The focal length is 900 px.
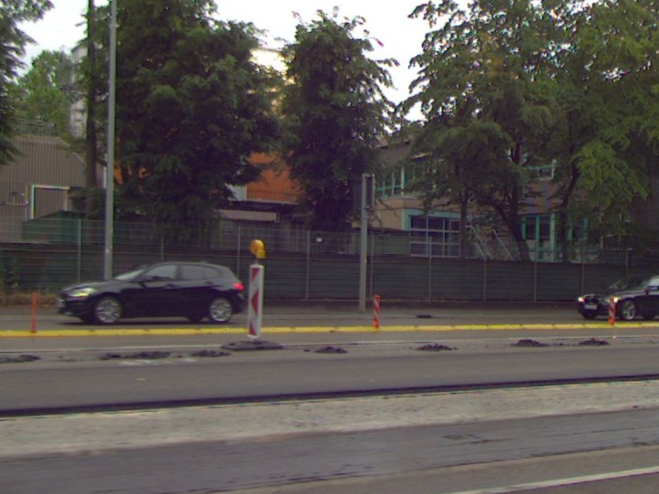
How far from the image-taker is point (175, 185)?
1078 inches

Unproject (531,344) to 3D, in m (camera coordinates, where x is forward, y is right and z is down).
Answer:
(15.31, 3.46, 1.60)

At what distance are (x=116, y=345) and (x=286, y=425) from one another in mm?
5959

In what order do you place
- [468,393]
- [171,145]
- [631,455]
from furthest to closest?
[171,145] > [468,393] > [631,455]

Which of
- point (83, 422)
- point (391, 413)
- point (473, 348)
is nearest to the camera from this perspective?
point (83, 422)

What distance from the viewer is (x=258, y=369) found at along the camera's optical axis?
1113 cm

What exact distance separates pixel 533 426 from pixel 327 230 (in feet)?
75.0

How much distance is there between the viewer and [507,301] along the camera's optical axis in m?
34.0

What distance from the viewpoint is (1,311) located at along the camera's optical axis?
2230cm

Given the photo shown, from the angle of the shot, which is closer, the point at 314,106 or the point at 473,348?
the point at 473,348

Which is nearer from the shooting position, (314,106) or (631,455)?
(631,455)

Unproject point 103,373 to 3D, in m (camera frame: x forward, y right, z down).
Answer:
(10.13, -2.57, 1.38)

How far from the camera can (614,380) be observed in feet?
38.3

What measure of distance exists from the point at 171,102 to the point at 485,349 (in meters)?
15.0

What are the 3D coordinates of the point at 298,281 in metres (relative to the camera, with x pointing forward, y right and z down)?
(29.73, -1.04, 1.09)

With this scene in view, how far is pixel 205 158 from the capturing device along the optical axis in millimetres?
27762

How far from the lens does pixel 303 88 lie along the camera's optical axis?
30.3 m

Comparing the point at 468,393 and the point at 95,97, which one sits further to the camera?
the point at 95,97

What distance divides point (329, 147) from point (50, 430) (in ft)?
76.9

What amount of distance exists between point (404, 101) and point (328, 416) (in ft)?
81.1

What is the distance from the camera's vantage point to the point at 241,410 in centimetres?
866

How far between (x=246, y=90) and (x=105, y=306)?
30.6 ft

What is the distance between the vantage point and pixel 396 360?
1217 cm
